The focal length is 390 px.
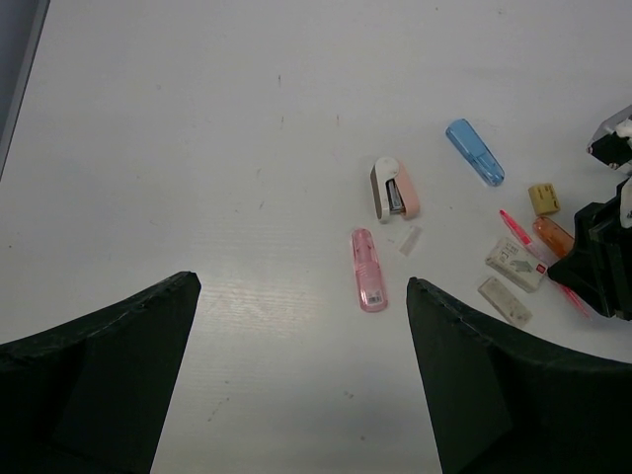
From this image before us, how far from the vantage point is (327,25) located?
48.0 centimetres

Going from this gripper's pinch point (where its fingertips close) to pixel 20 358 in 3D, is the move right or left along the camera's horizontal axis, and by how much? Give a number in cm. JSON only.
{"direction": "left", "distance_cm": 4.5}

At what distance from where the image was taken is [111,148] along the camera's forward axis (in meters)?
0.43

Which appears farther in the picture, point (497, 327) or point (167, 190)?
point (167, 190)

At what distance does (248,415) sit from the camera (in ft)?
1.19

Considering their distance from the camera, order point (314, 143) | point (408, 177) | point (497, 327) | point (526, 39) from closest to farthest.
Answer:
point (497, 327), point (408, 177), point (314, 143), point (526, 39)

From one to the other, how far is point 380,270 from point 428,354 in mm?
282

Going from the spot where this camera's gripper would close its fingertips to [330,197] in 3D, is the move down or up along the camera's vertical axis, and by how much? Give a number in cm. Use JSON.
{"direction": "up", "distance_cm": 6.3}

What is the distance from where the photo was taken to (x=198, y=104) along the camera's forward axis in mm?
447

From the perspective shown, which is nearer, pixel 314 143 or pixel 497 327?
pixel 497 327

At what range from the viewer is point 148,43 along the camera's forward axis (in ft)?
1.53

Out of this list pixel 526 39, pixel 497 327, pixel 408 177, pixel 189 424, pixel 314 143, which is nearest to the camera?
pixel 497 327

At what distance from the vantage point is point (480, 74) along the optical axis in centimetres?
46.5

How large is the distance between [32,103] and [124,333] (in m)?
0.48

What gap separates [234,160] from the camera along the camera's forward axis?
1.410ft

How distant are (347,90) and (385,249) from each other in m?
0.20

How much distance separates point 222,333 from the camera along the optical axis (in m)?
0.38

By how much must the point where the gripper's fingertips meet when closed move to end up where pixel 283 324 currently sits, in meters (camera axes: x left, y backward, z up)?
(0.026, -0.236, -0.067)

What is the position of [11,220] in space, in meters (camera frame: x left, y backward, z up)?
(0.323, -0.407, 0.021)

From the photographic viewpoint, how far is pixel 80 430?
0.08 meters

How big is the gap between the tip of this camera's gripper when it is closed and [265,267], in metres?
0.26

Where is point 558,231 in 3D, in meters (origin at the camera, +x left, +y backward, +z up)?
(-0.255, -0.405, 0.009)

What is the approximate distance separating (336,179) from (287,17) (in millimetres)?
227

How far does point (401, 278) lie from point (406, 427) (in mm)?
141

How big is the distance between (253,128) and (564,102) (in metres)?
0.37

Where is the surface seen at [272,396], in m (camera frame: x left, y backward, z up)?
(0.042, -0.368, -0.149)

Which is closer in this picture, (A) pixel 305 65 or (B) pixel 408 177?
(B) pixel 408 177
